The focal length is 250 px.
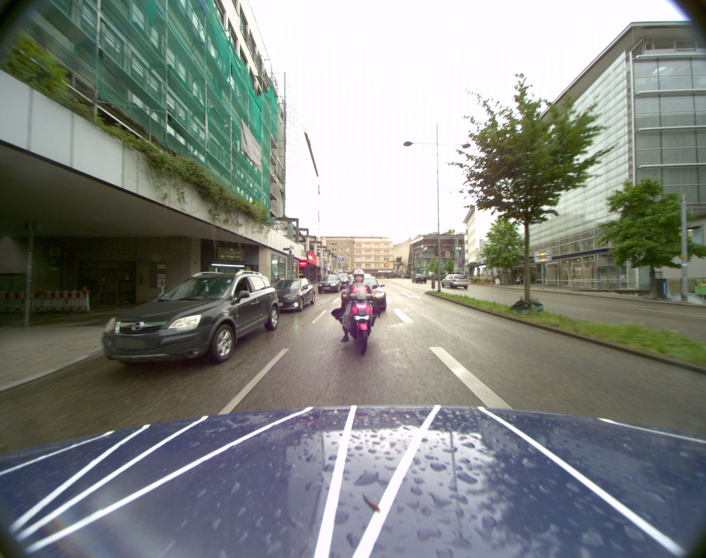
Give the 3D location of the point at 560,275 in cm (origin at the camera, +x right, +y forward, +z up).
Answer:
(2839, 3410, 94)

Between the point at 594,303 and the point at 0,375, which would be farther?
the point at 594,303

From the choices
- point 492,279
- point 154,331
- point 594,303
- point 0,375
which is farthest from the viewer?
point 492,279

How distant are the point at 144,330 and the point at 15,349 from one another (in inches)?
197

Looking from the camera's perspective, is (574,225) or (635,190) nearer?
(635,190)

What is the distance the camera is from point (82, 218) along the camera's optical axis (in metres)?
11.3

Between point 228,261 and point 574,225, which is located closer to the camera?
point 228,261

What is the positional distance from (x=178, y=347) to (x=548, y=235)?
46131 mm

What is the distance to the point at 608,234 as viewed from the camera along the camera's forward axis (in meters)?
16.3

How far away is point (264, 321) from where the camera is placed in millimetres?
6683

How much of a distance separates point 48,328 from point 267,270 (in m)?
11.8

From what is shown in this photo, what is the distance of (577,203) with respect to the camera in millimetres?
29417

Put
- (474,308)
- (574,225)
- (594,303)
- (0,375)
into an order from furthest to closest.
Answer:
(574,225), (594,303), (474,308), (0,375)

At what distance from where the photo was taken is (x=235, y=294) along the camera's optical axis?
5865 millimetres

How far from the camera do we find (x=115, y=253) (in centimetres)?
1580

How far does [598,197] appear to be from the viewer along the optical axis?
26447 millimetres

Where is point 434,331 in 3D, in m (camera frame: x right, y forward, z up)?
(2.27, 7.00, -1.40)

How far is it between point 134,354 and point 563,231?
138 ft

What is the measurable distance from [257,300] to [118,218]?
10.4 metres

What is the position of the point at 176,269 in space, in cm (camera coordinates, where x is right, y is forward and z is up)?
(-1135, 1586, 80)

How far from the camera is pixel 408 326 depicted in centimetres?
784

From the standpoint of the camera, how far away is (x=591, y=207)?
2781 centimetres

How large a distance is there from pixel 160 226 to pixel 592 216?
39.3 meters
